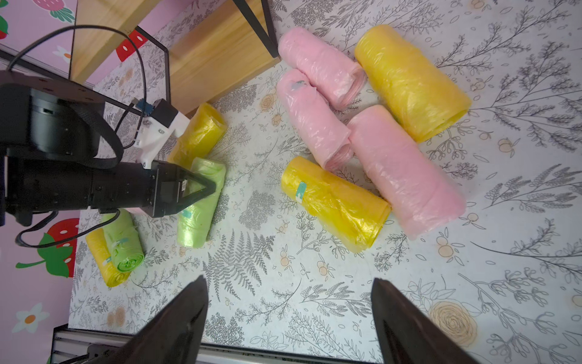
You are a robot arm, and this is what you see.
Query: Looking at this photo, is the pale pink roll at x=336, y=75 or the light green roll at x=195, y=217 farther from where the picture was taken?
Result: The light green roll
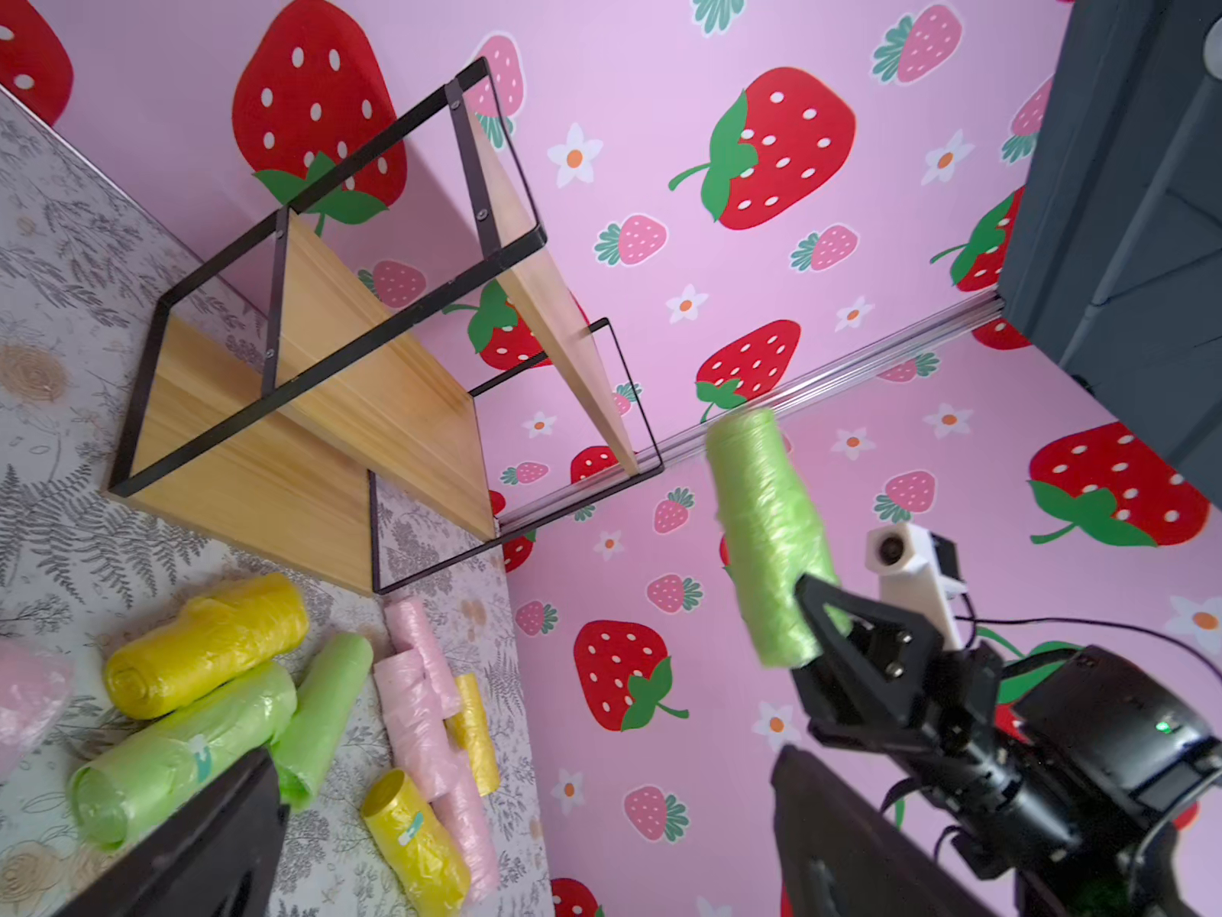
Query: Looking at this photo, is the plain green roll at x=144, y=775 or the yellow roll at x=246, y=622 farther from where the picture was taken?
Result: The yellow roll
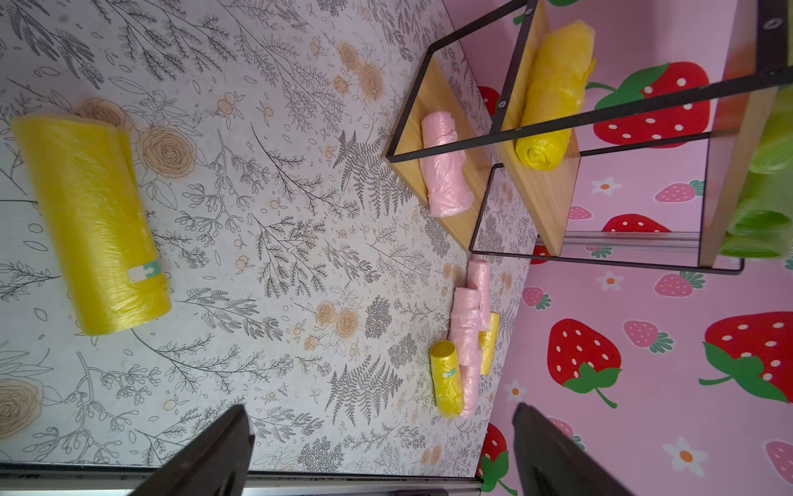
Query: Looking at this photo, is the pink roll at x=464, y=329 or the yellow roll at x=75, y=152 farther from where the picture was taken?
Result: The pink roll
